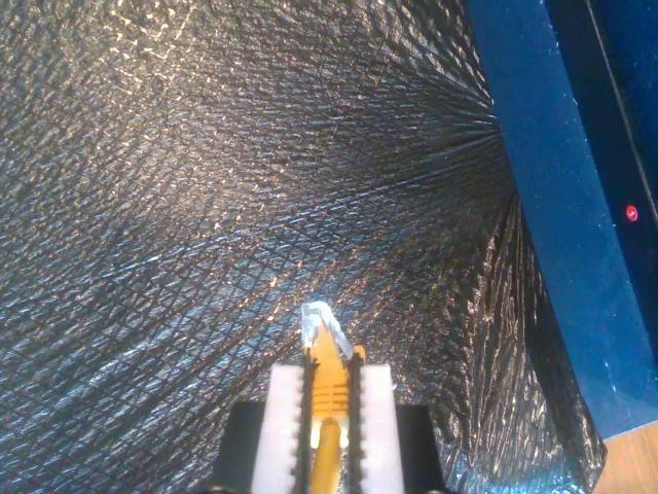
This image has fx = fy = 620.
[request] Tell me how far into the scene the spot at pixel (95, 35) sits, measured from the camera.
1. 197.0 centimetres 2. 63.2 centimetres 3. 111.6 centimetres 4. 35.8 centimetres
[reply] 4
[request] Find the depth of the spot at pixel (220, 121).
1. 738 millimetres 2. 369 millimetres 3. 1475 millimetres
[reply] 2
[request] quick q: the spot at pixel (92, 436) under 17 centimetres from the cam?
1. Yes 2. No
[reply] 2
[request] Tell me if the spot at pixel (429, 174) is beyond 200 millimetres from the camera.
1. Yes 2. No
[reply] 1
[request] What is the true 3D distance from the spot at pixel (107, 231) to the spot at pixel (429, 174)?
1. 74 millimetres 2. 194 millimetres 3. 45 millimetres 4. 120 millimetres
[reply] 2
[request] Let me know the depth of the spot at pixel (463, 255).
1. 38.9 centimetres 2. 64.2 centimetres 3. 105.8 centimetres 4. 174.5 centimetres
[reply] 1
